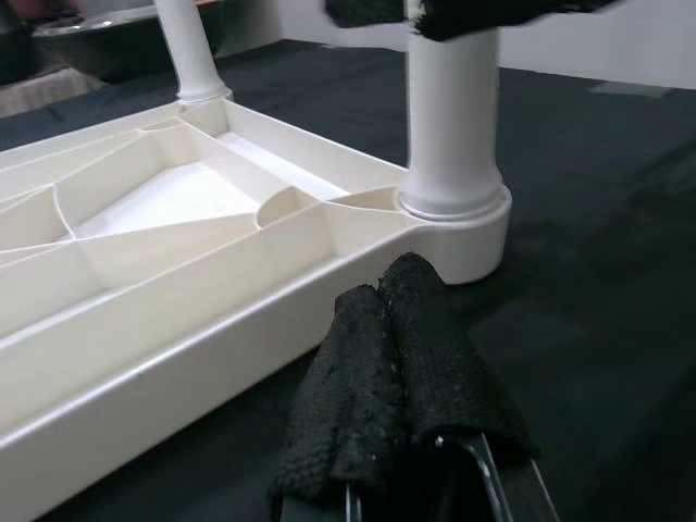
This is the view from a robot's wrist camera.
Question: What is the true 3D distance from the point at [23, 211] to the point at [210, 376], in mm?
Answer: 220 millimetres

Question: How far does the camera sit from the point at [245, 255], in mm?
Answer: 227 millimetres

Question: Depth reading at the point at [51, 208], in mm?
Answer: 316 millimetres

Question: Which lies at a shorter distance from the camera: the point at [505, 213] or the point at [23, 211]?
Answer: the point at [505, 213]

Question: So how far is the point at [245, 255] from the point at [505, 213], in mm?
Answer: 132 millimetres

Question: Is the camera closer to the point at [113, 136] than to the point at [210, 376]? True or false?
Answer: false

